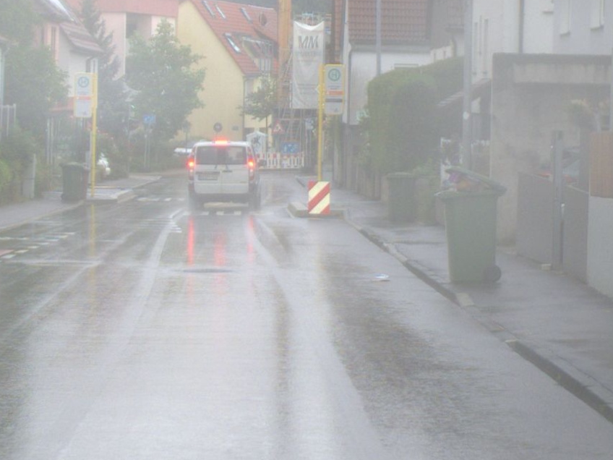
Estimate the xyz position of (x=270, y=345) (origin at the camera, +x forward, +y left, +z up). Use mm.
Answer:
(57620, 830, -2666)

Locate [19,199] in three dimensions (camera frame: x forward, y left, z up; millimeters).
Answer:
(62288, 7242, 777)

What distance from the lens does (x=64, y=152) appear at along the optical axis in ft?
230

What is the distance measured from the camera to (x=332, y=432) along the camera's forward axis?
189 feet

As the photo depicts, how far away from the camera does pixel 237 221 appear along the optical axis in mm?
66270

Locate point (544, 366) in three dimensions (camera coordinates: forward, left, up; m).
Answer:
(18.10, -1.73, -0.98)

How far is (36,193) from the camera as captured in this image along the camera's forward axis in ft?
220

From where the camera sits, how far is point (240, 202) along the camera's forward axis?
218ft

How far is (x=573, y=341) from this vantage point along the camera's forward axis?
65.8 feet

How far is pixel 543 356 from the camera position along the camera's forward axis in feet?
61.8

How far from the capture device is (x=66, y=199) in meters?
71.7

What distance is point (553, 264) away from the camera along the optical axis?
3167 centimetres
